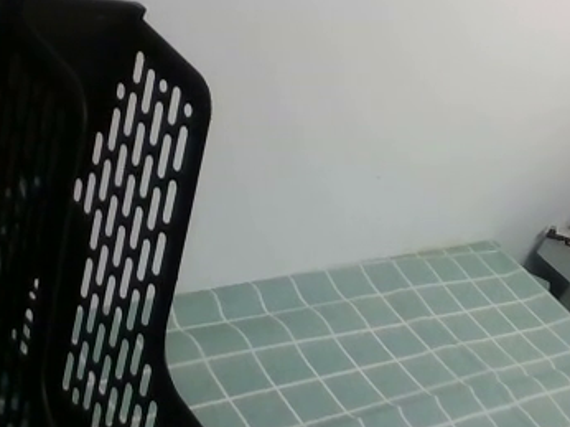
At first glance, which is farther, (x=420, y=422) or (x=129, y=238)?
(x=420, y=422)

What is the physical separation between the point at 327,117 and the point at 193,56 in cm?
14.8

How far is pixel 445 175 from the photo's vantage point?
0.90 m

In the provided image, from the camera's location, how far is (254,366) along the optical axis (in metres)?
0.79

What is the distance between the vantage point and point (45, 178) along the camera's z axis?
0.54 metres

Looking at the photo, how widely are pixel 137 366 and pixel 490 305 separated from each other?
0.50 metres

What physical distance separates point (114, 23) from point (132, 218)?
0.11m

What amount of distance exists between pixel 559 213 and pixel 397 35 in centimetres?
43.1

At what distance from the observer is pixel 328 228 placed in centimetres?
86.9

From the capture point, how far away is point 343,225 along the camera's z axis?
0.88 meters

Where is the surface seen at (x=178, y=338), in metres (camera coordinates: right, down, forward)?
(-0.081, 0.096, 0.780)

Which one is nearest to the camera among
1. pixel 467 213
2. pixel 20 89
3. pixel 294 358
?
pixel 20 89

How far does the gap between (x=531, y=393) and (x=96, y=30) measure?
1.809ft

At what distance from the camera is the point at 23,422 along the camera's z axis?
578mm

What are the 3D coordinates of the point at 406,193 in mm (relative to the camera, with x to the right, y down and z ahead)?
(108, -18, 891)

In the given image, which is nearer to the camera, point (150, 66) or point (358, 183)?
point (150, 66)

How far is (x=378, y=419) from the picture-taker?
2.628ft

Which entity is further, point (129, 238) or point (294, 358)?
point (294, 358)

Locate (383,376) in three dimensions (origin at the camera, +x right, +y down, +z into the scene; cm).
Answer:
(8.3, 13.8, 84.6)

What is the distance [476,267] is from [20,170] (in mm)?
610

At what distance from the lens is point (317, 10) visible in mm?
674

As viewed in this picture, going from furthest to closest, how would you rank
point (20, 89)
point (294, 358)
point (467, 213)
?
point (467, 213)
point (294, 358)
point (20, 89)

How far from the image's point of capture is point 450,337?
3.052 ft
